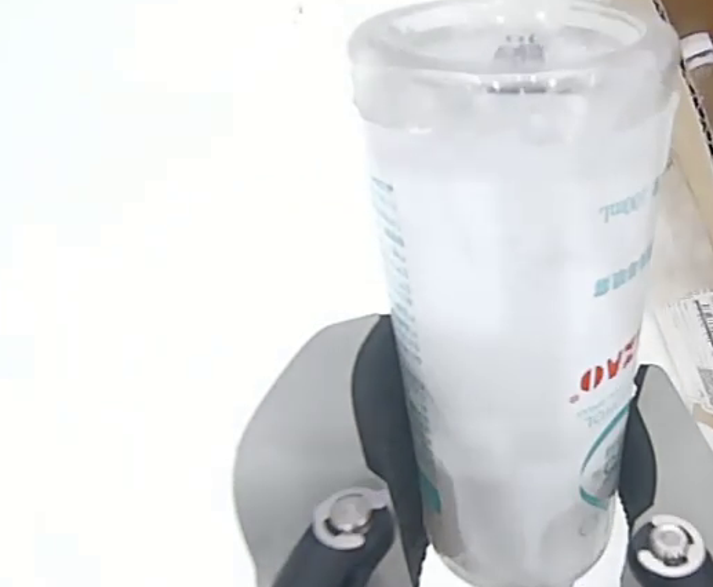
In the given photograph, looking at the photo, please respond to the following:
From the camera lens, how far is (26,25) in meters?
0.50

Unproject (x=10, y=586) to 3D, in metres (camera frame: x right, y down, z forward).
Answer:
(-0.244, 0.207, 0.497)

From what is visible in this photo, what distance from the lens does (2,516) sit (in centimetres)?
49.8

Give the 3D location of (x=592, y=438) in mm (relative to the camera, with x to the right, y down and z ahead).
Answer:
(37, 23, 99)

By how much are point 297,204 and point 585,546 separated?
1.231 ft

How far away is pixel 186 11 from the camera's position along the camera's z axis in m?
0.48

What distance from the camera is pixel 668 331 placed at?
1.297ft

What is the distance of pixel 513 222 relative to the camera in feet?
0.27

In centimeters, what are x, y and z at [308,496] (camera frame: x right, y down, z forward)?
(-0.7, 3.0, 10.0)

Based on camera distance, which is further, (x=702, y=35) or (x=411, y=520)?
(x=702, y=35)

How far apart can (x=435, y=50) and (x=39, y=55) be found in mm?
477

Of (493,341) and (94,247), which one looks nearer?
(493,341)

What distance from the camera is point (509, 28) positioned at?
91 mm

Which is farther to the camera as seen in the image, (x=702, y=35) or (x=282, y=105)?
(x=282, y=105)

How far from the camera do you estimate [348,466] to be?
101mm

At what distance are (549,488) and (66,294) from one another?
17.64 inches

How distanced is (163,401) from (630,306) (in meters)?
0.43

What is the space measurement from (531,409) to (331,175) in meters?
0.38

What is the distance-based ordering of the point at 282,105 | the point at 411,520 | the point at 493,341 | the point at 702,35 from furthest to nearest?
the point at 282,105 → the point at 702,35 → the point at 411,520 → the point at 493,341

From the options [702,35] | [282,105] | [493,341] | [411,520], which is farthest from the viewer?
[282,105]

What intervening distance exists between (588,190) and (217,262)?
412 millimetres

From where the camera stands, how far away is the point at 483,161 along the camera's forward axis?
0.256 ft

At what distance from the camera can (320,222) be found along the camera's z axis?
0.46 metres
